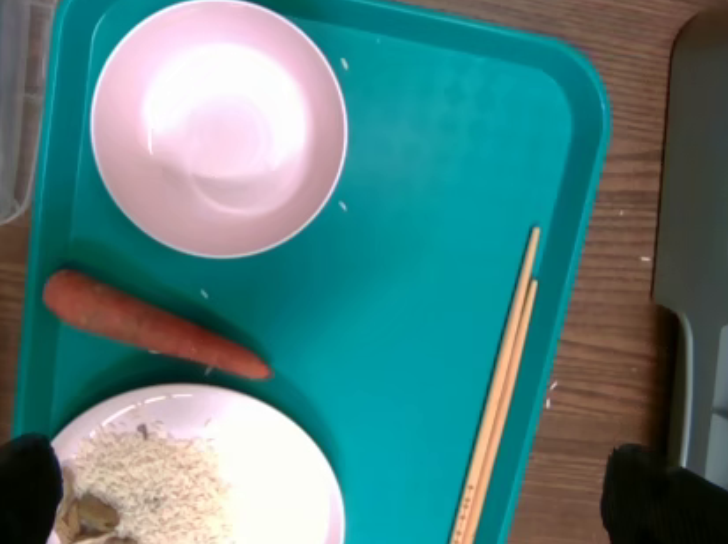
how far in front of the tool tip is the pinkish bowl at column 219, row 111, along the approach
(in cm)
24.2
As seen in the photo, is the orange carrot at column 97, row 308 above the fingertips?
Yes
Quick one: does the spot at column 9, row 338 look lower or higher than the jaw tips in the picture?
Higher
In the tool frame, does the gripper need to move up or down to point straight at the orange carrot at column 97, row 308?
down
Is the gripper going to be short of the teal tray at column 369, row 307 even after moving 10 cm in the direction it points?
Yes
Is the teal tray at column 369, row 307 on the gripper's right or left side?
right
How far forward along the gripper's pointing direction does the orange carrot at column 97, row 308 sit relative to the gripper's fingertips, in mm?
187
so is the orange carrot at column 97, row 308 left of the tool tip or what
Yes
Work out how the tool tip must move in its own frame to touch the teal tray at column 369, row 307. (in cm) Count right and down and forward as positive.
[2.1, 10.1, 22.5]
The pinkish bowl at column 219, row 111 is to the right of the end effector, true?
No
